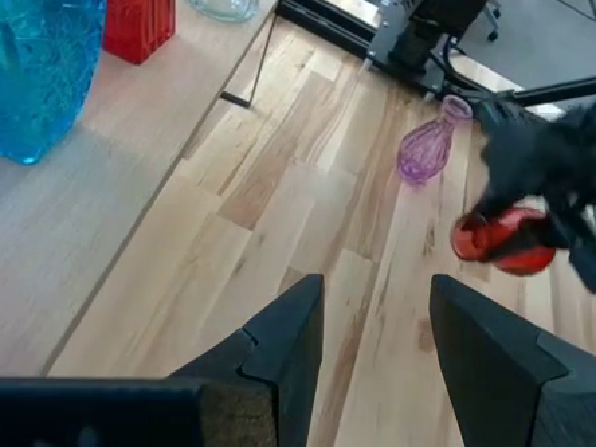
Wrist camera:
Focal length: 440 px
The left/right gap between the gripper fingers and the square teal bottle seen at 6,26 measures 13.3 centimeters left.
To bring the tool in line with the pink vase seen at 426,145, nudge it right.
The approach depth from the fingertips to the pink vase seen at 426,145 is about 41.9 centimeters.
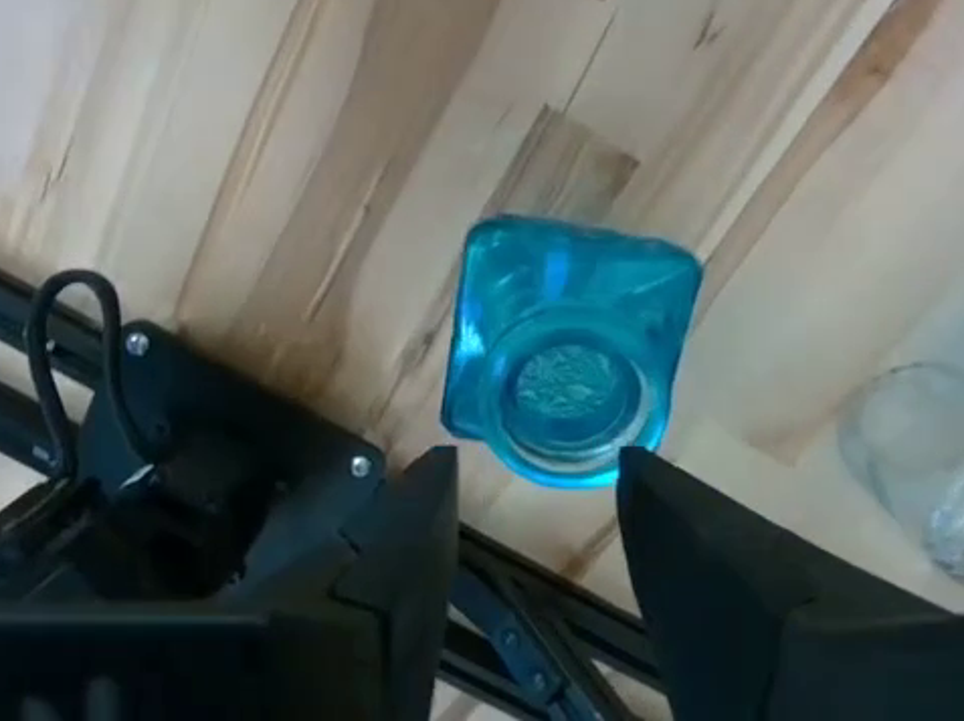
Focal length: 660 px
The left/right gap between the gripper fingers and the teal bottle-shaped vase seen at 574,297 measures 1.1 centimeters right.
The approach depth from the fingertips to the teal bottle-shaped vase seen at 574,297 is about 6.2 centimeters.
